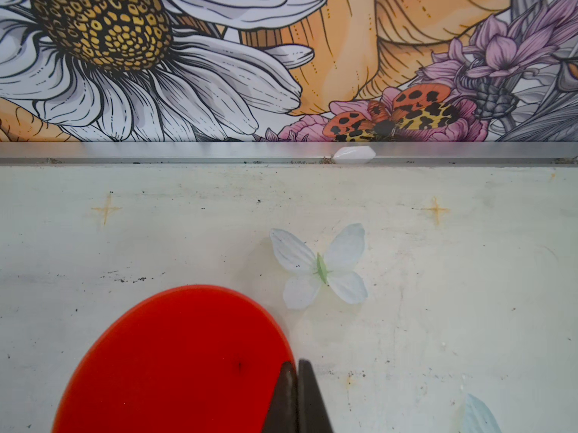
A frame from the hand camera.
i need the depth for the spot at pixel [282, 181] Depth: 30.3 centimetres.
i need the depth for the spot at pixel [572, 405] Depth: 22.6 centimetres.
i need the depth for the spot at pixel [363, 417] Depth: 22.9 centimetres.
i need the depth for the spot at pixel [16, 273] Depth: 28.1 centimetres.
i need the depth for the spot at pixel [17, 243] Depth: 29.1 centimetres.
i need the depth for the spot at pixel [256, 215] Depth: 29.2 centimetres.
